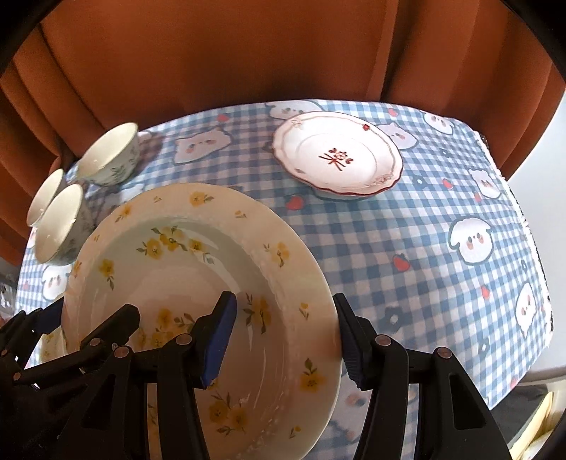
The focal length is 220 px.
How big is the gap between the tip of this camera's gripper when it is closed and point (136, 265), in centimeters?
10.8

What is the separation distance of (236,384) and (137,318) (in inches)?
3.07

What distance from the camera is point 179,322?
12.3 centimetres

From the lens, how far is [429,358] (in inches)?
2.49

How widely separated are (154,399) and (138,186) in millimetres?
299

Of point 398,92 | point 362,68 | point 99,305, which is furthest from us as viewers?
point 398,92

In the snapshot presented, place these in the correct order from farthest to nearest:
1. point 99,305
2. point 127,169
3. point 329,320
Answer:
point 127,169
point 99,305
point 329,320

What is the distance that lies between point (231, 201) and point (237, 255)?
32 mm

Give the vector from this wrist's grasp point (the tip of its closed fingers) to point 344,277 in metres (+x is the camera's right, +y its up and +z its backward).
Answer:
(0.063, 0.001, -0.085)

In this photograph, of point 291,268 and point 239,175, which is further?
point 239,175

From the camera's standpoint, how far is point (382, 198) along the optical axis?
0.26m

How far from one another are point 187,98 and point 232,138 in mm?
150

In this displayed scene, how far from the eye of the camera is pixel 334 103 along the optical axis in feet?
1.14

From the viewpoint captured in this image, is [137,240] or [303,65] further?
[303,65]

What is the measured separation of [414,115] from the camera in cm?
34.6

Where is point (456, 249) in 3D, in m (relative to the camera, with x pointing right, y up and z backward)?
(0.235, -0.009, -0.224)

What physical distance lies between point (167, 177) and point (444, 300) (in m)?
0.41

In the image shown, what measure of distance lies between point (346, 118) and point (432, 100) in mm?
293

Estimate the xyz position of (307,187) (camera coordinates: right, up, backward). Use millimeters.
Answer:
(32, 70, -267)

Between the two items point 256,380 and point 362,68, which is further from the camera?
point 362,68

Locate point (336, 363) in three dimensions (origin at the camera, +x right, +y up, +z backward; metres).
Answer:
(0.024, -0.054, -0.084)

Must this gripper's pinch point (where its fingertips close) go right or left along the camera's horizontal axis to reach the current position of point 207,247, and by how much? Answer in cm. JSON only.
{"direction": "left", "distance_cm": 4.6}

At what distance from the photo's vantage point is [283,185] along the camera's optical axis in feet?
0.88

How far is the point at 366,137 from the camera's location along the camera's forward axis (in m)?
0.28

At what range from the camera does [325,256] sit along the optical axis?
22.4 cm

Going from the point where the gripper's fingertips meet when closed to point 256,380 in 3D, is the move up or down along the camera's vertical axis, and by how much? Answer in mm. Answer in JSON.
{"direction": "down", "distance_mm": 37}

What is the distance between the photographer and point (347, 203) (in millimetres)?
255
